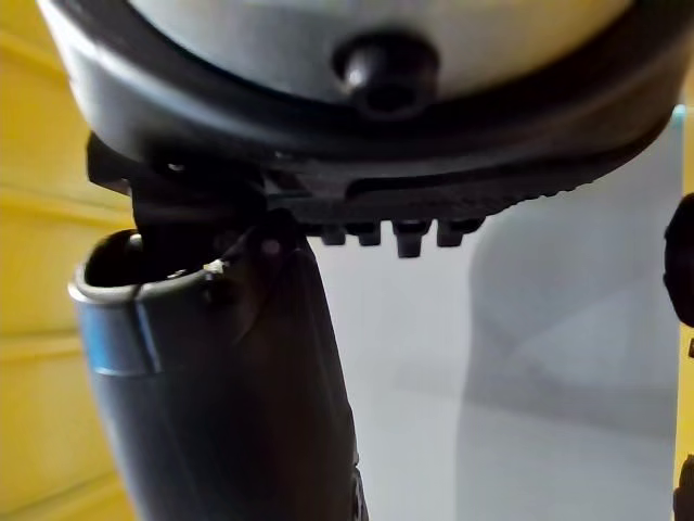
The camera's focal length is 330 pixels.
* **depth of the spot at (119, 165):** 70 millimetres
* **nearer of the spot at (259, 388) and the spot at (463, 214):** the spot at (259, 388)
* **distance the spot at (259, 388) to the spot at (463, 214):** 64 millimetres
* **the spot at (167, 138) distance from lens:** 65 millimetres
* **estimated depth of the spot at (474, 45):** 54 millimetres
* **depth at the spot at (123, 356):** 54 millimetres
